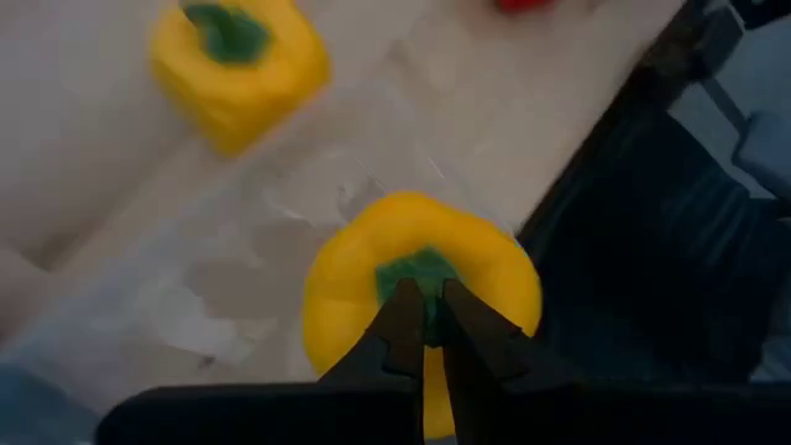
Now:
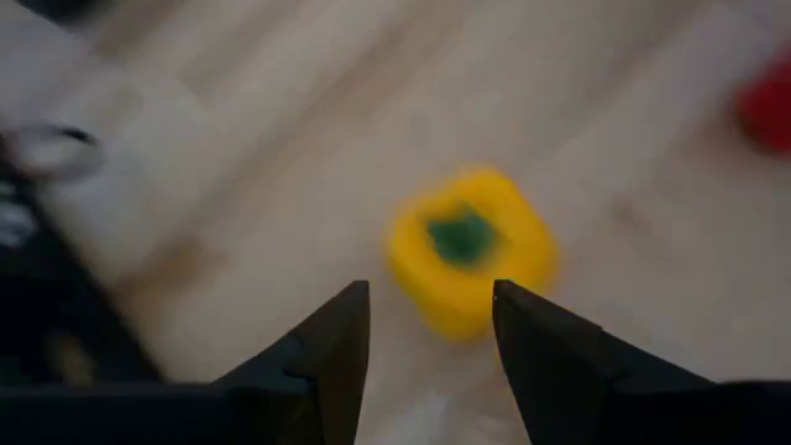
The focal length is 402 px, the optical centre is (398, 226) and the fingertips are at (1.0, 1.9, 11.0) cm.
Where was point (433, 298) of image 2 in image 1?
[198, 90]
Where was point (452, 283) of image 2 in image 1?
[222, 77]
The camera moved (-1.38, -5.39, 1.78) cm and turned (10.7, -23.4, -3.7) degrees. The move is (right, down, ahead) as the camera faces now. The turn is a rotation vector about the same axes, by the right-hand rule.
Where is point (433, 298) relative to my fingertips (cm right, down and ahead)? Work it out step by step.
In image 1: (198, 90)
Lens distortion: small
Without the rotation = (198, 90) rotated by (-10.7, 23.4, 3.7) degrees = (386, 174)
Disparity in y = 174 - 298 = -124 px
Pixels from centre = 174 - 226 = -52 px
Depth = (focal length * move down - pixels from centre * move ahead) / disparity = (402 * (-5.39) - (-52) * 1.78) / (-124) = (-2166.78 - (-92.56)) / (-124) = -2074.22 / (-124) = 16.7 cm
Right of the camera = (x - centre x) * depth / focal length = (433 - 398) * 16.7 / 402 = 1.5 cm
Down from the camera = (y - centre y) * depth / focal length = (298 - 226) * 16.7 / 402 = 3.0 cm
From the fingertips = (right, down, depth) - fingertips = (1.5, 3.0, 16.7) - (1.0, 1.9, 11.0) = (0.5, 1.1, 5.7) cm
Would the fingertips close on that exact spot? no
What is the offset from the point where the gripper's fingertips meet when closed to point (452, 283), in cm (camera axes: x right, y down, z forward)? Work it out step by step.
In image 1: (222, 77)
Lens distortion: small
Without the rotation = (222, 77) rotated by (-10.7, 23.4, 3.7) degrees = (407, 162)
Disparity in y = 162 - 283 = -121 px
Pixels from centre = 162 - 226 = -64 px
Depth = (focal length * move down - pixels from centre * move ahead) / disparity = (402 * (-5.39) - (-64) * 1.78) / (-121) = (-2166.78 - (-113.92)) / (-121) = -2052.86 / (-121) = 17.0 cm
Right of the camera = (x - centre x) * depth / focal length = (452 - 398) * 17.0 / 402 = 2.3 cm
Down from the camera = (y - centre y) * depth / focal length = (283 - 226) * 17.0 / 402 = 2.4 cm
From the fingertips = (right, down, depth) - fingertips = (2.3, 2.4, 17.0) - (1.0, 1.9, 11.0) = (1.3, 0.5, 6.0) cm
Would the fingertips close on that exact spot? no
